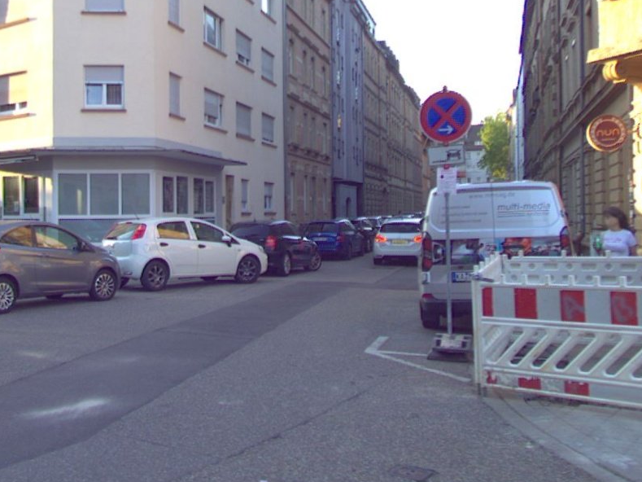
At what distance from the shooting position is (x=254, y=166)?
33.4m

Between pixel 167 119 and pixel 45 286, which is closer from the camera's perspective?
pixel 45 286

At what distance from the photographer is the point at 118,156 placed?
22.6m

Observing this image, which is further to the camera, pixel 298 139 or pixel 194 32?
pixel 298 139

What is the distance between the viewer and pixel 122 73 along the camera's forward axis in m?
22.8

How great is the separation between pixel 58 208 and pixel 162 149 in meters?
3.50

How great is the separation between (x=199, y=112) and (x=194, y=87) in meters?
0.91

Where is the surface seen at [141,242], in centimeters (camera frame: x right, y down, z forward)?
(-367, 3, 1622)

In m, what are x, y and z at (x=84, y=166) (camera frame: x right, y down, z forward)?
(-6.80, -2.06, 22.52)

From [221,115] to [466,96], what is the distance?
21.0 m

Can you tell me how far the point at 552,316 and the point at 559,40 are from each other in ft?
95.7

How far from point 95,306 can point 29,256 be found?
59.8 inches

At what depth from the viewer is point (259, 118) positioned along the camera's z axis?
112 feet

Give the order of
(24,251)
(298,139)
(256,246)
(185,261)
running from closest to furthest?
1. (24,251)
2. (185,261)
3. (256,246)
4. (298,139)

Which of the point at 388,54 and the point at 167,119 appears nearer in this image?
the point at 167,119

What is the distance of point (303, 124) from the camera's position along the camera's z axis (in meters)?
42.5

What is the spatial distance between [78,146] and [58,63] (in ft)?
7.88

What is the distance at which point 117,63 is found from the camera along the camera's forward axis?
74.4 ft

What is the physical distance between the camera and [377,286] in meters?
18.3

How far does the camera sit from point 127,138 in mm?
22805

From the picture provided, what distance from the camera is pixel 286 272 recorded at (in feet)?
67.6

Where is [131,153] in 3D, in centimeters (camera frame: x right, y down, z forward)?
(-526, -234, 2195)

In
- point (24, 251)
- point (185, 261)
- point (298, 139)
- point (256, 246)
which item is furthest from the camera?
point (298, 139)
